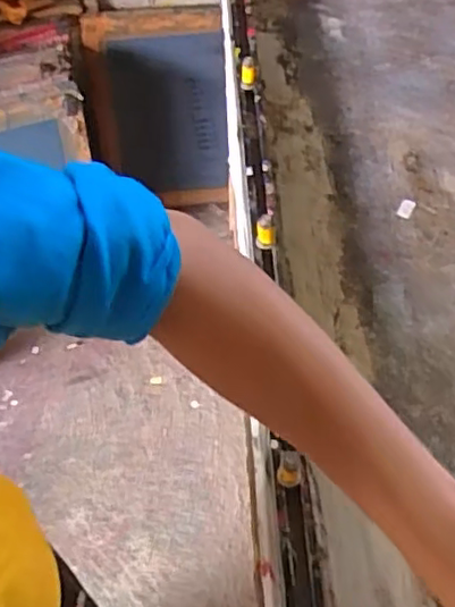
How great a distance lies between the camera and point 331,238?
0.660m

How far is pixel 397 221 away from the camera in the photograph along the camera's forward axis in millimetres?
667

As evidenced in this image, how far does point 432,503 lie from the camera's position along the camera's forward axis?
1.099 ft

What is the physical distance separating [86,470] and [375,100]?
2.999ft

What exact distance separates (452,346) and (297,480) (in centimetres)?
19.1

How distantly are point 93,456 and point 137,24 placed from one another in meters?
0.863

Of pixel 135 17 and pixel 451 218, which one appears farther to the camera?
pixel 135 17

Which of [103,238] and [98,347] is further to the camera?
[98,347]

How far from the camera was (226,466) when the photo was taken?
1.342 metres

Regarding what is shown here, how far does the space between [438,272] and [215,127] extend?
935 millimetres

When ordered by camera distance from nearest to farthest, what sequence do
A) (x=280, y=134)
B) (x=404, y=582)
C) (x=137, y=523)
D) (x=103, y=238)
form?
1. (x=103, y=238)
2. (x=404, y=582)
3. (x=280, y=134)
4. (x=137, y=523)

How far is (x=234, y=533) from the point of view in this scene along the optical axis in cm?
128.3

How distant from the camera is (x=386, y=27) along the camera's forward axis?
0.829 m

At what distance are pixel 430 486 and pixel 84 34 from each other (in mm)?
1278

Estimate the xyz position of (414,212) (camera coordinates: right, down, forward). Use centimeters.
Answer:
(18.2, -8.9, 67.4)

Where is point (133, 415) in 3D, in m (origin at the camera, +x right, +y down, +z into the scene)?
(-0.189, 0.223, 1.410)

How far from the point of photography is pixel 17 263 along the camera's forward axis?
27.2 centimetres

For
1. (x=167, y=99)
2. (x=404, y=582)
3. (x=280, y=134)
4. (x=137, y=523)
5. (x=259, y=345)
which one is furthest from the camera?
(x=167, y=99)

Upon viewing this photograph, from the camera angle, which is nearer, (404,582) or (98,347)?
(404,582)

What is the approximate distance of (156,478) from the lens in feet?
4.400

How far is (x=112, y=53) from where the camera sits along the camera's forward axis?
139.6cm

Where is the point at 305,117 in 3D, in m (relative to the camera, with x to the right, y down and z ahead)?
(0.084, -0.200, 0.738)

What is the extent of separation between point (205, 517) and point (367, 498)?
3.294 ft
